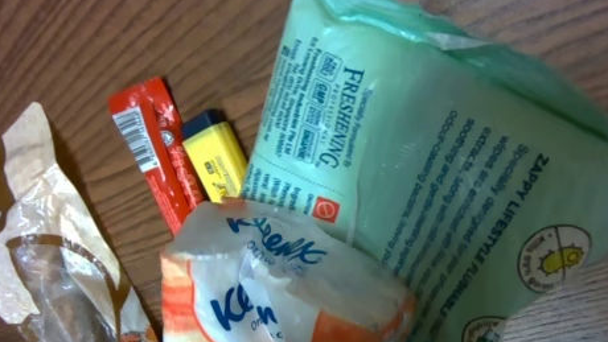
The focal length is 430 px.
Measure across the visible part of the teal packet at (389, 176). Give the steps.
Actual size ≈ 6.6 cm
Edge pixels: (271, 81), (537, 297)
Size in pixels = sqrt((537 - 271)^2 + (297 - 81)^2) = 343 px
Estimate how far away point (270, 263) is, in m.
0.081
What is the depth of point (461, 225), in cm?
7.7
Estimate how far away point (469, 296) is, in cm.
8.0
